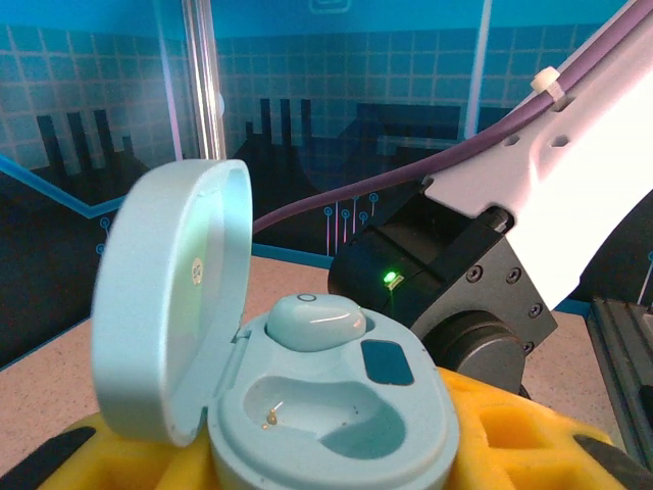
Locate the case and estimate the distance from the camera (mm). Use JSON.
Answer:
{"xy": [408, 434], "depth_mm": 53}

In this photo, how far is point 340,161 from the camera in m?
0.734

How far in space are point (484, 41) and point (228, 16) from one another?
44.5 centimetres

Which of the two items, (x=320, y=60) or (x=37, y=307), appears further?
(x=320, y=60)

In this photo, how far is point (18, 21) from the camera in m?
0.485

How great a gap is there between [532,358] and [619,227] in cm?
25.9

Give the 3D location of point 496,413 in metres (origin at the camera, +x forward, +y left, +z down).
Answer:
(0.065, -0.028, 0.028)

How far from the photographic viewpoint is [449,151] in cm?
16.2

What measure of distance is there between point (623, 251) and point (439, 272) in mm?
625

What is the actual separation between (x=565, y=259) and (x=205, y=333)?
0.132 m

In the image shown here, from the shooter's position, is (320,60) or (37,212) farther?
(320,60)

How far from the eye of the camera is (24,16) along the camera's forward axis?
19.34 inches

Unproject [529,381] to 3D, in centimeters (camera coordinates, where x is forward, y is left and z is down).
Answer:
(47.4, -24.4, 16.5)

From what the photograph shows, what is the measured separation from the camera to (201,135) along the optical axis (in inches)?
31.10

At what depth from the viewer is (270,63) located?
0.714m

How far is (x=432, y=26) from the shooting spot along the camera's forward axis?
0.595 meters

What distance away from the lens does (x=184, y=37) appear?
0.721 meters

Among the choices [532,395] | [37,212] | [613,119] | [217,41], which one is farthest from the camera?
[217,41]
